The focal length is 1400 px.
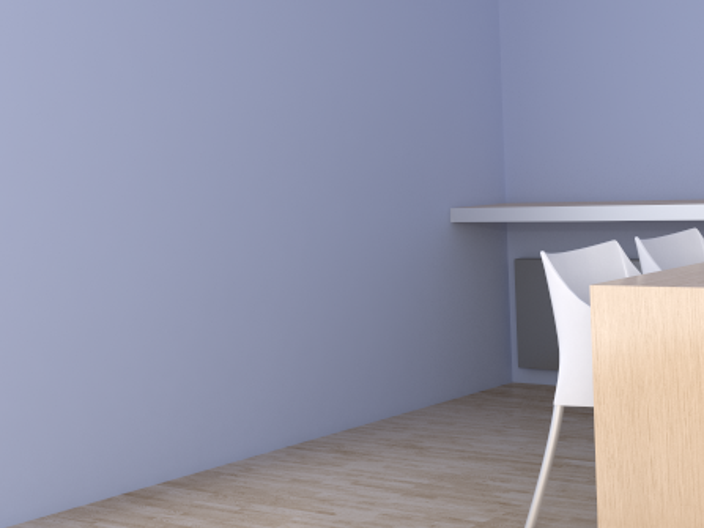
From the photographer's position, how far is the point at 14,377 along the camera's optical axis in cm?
429

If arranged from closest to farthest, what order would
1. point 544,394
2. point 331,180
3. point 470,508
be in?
point 470,508 → point 331,180 → point 544,394

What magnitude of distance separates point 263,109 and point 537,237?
5.80ft

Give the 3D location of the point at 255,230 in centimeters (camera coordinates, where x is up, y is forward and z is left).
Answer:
(12, 513, 35)

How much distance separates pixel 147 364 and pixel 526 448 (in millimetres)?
1407

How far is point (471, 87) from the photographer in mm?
6251

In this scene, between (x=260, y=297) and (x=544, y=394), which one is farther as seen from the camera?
(x=544, y=394)

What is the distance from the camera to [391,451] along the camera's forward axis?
5.12 m

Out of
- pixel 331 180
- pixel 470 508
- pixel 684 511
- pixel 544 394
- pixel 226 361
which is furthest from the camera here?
pixel 544 394

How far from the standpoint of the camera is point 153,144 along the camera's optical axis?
15.5 feet

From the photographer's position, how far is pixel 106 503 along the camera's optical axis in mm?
4515

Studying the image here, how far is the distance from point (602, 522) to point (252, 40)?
232 centimetres

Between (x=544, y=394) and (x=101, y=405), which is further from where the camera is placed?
(x=544, y=394)

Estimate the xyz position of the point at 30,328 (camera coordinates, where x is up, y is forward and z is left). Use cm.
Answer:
(-20, 433, 99)

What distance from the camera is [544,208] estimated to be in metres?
5.84

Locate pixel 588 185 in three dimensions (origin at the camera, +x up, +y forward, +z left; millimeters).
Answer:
(352, 6213, -1054)

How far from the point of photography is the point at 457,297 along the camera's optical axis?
6.18 metres

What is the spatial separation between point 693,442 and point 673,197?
265 centimetres

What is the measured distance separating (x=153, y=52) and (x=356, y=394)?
1.68 meters

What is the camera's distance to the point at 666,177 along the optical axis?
5.98m

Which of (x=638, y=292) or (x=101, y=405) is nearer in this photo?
(x=638, y=292)

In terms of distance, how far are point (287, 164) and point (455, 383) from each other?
146cm

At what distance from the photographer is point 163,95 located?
4.76m
